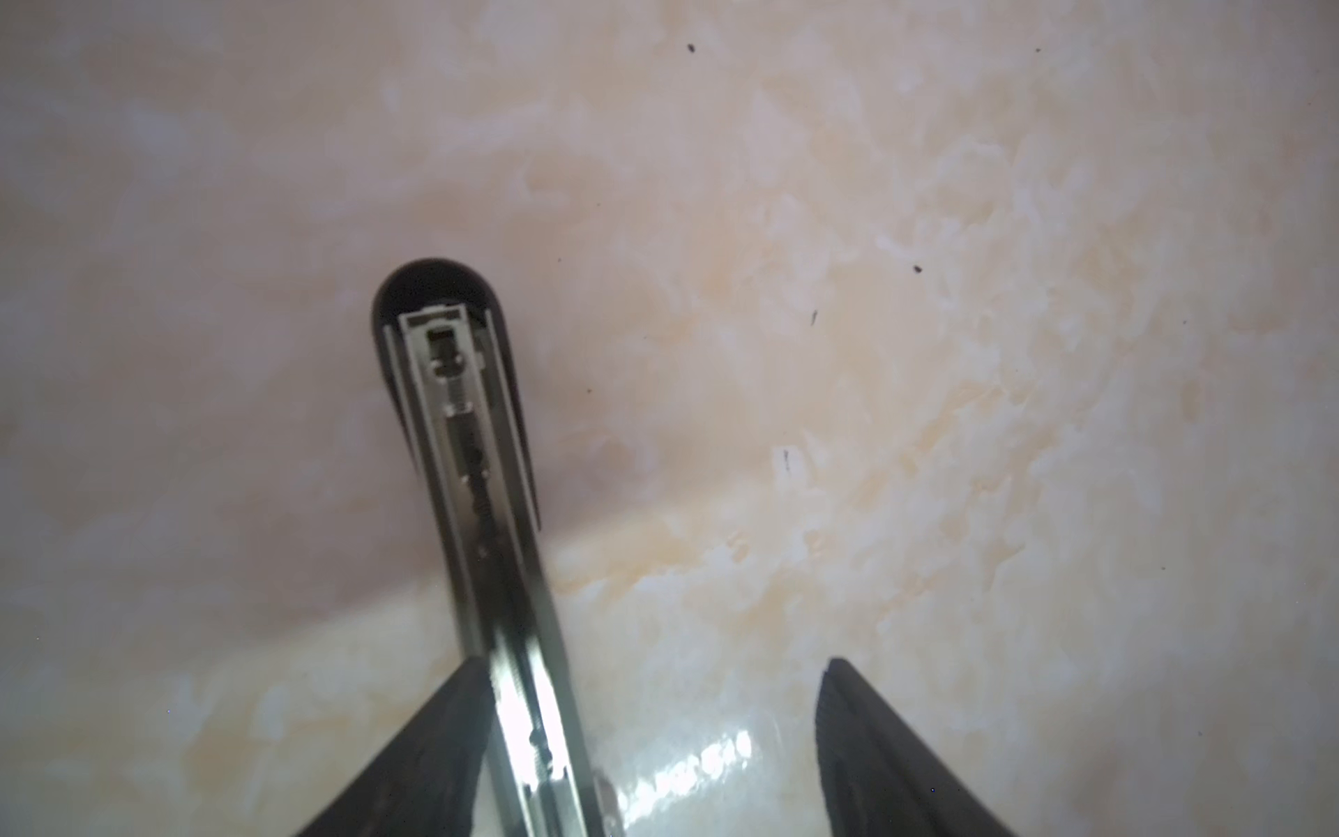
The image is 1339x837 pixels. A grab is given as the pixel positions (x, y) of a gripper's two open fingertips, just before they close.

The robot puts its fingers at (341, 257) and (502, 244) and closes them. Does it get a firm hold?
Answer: No

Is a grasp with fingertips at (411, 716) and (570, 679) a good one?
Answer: No

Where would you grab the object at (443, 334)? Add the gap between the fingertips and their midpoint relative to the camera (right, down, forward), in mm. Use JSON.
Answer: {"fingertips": [[336, 555], [615, 472]], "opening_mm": 73, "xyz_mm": [-44, 24, 127]}

